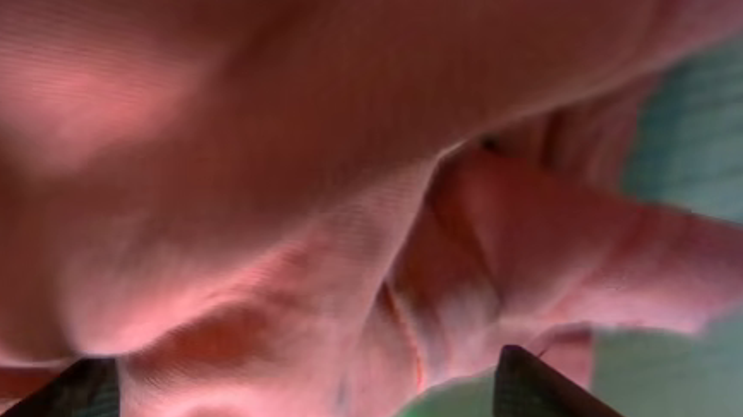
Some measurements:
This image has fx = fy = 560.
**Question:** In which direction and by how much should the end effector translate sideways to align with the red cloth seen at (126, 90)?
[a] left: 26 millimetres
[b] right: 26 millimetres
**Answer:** a

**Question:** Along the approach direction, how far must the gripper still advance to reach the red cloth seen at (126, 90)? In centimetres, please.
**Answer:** 1.1 centimetres

